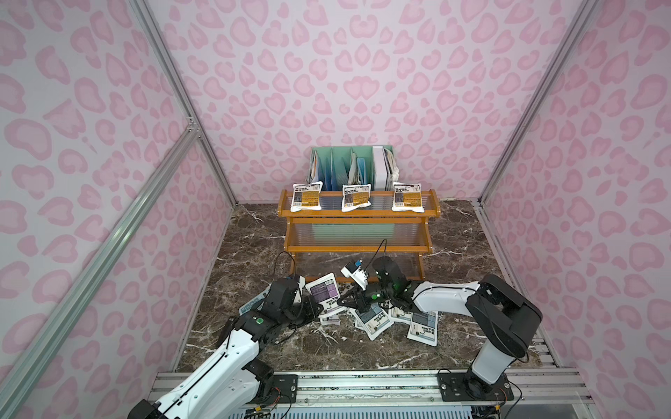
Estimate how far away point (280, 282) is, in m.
0.648
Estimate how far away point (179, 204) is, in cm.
89.7
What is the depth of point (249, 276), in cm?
99.2
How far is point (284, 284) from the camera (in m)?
0.643
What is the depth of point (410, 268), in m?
1.018
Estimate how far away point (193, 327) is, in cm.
87.4
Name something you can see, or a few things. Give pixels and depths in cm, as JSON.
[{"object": "green file organizer", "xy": [377, 166], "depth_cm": 97.6}]
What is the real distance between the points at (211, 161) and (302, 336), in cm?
76.9
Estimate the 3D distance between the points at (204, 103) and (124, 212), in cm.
47.3
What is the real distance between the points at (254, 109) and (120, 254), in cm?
62.0
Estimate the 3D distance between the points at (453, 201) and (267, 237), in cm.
87.6
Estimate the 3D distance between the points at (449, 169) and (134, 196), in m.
1.131
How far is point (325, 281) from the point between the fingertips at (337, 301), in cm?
7.4
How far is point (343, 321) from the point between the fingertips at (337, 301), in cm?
10.6
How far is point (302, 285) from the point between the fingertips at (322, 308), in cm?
10.6
